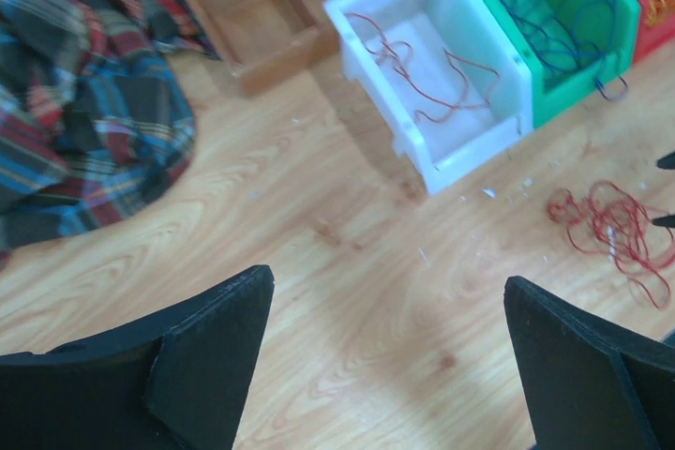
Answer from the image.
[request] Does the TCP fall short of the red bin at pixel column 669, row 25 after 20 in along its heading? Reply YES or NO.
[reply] NO.
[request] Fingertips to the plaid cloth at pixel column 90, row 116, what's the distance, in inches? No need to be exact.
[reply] Right now, the plaid cloth at pixel column 90, row 116 is 14 in from the gripper tips.
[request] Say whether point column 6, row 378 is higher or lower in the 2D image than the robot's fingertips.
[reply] In the 2D image, point column 6, row 378 appears lower than the robot's fingertips.
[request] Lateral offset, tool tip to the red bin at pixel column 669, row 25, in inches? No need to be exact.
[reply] The lateral offset of the red bin at pixel column 669, row 25 from the gripper fingertips is 11 in right.
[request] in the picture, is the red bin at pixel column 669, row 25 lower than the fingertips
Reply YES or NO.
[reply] NO.
